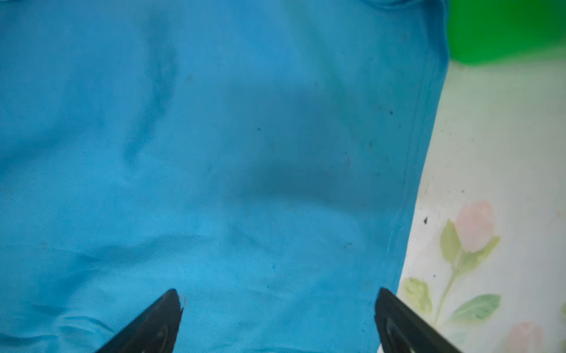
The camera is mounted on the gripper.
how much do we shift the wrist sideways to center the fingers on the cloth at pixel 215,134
It's 4.8 centimetres left.
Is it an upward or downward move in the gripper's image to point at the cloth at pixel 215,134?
Shift up, then it points at the cloth at pixel 215,134.
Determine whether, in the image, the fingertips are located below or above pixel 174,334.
The fingertips appear above pixel 174,334 in the image.
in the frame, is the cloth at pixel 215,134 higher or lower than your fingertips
In the frame, the cloth at pixel 215,134 appears higher than the fingertips.
